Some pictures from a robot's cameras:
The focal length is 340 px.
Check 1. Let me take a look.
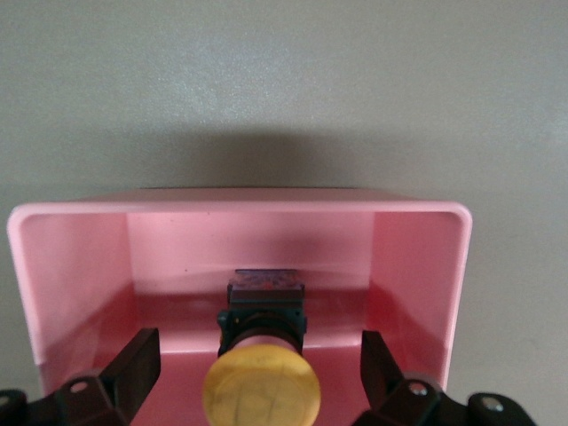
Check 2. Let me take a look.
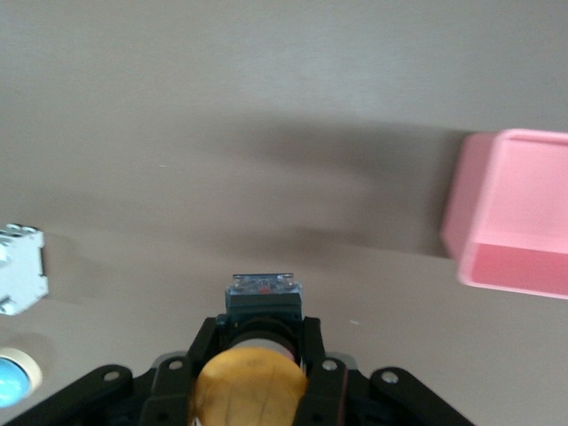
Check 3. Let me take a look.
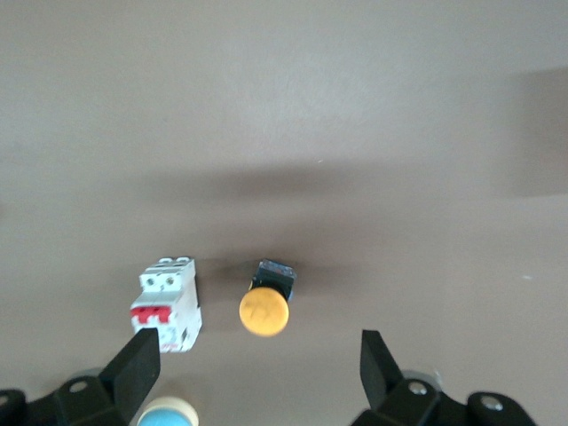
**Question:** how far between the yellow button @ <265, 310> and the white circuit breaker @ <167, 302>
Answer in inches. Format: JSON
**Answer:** {"estimate_in": 3.3}

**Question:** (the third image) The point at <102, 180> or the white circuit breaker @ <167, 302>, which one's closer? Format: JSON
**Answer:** {"estimate": "white circuit breaker @ <167, 302>"}

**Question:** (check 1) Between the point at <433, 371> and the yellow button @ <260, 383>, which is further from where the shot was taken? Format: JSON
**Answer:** {"estimate": "point at <433, 371>"}

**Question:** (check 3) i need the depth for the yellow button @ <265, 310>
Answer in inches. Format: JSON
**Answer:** {"estimate_in": 10.5}

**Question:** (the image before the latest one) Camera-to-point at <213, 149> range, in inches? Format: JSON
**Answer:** {"estimate_in": 12.0}

